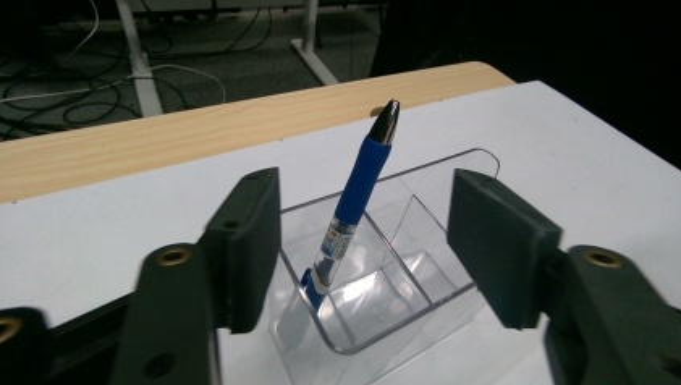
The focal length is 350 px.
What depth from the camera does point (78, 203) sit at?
0.814 ft

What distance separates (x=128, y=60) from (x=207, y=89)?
392 millimetres

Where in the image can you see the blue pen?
[355,199]

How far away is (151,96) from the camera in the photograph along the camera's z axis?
4.359 ft

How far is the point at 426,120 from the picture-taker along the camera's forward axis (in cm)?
37.8

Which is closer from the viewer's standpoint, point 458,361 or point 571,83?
point 458,361

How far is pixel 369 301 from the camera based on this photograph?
230 mm

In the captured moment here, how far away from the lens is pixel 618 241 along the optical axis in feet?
0.991

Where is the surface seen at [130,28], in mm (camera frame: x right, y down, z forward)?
(-750, -586, 1245)

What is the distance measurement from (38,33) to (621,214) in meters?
1.640

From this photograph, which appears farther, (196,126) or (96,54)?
(96,54)

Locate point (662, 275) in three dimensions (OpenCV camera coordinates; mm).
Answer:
(263, 68, 284)

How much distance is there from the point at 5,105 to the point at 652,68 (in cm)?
179.9

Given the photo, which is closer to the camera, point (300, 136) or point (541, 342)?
point (541, 342)

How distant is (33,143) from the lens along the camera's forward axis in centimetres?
30.5

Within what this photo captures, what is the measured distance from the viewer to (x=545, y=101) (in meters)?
0.451

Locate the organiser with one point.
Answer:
(403, 266)

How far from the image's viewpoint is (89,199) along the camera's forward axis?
0.252 meters

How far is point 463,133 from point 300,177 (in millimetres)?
189
